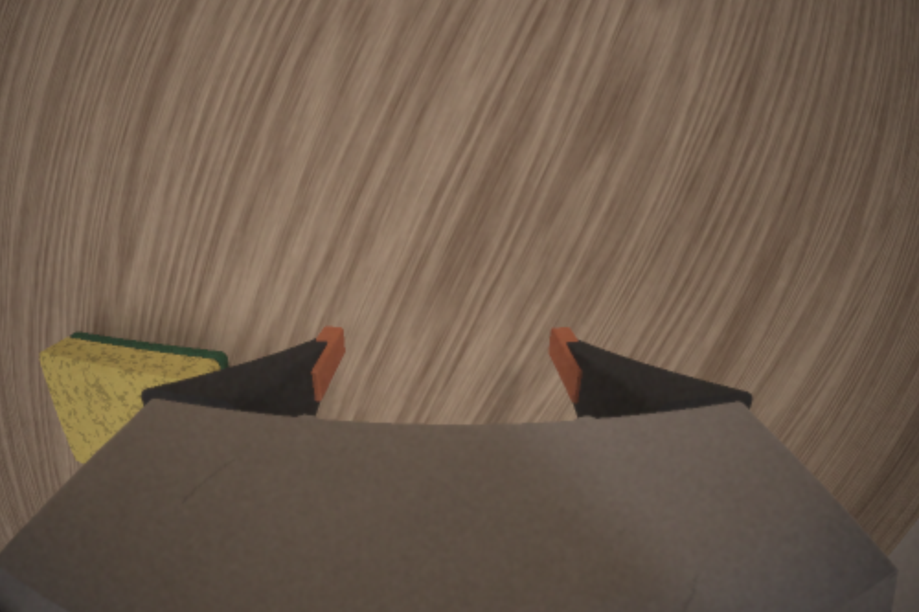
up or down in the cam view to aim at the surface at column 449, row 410 Down
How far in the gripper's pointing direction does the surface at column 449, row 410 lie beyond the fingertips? 0.021 m
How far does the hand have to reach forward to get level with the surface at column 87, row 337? 0.016 m
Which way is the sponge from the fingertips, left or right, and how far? 0.117 m to the left
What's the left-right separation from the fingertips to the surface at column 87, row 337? 0.151 m to the left
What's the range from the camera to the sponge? 0.119 m
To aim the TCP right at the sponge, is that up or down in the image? Down
